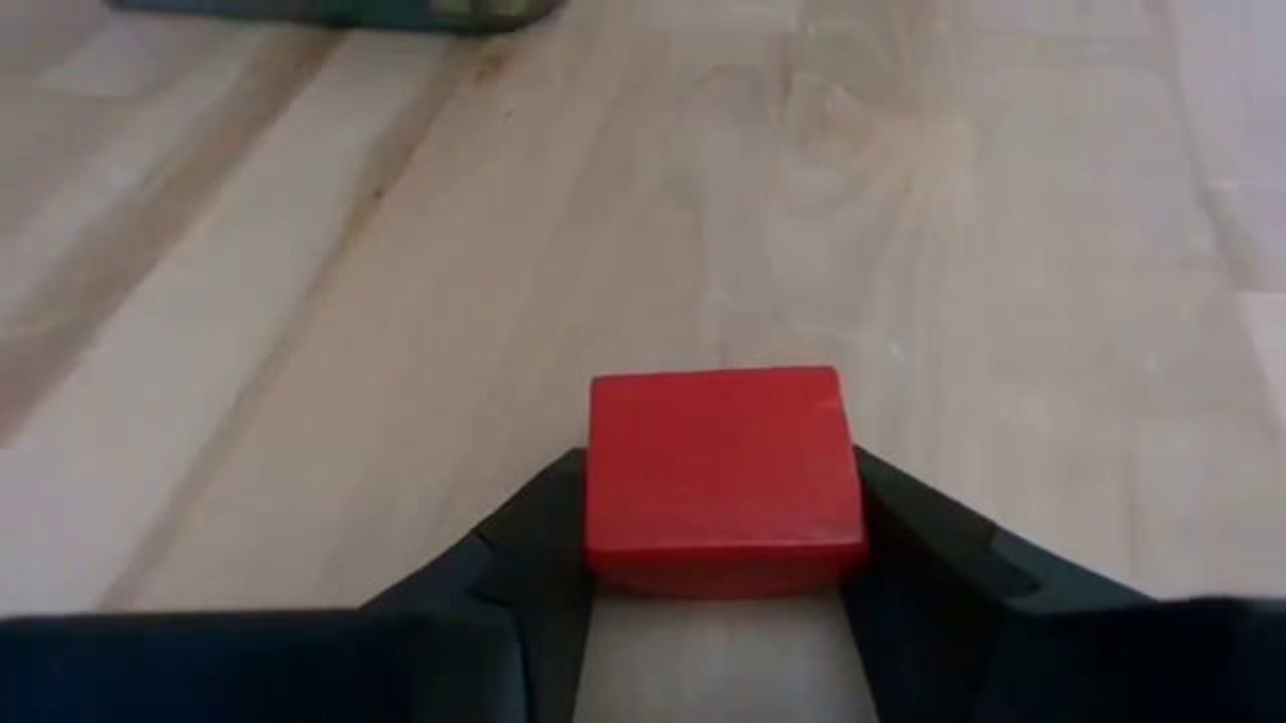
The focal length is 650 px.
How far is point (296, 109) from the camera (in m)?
0.187
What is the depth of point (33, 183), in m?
0.176
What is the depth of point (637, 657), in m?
0.099
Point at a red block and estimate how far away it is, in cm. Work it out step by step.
Location: (726, 491)
Edges: (587, 490), (856, 477)
Span in the image = √((856 - 587)² + (490 - 477)²) = 269 px
Actual span ≈ 3.7 cm
Depth = focal length · actual span / span in the image = 650 · 3.7 / 269 = 8.9 cm
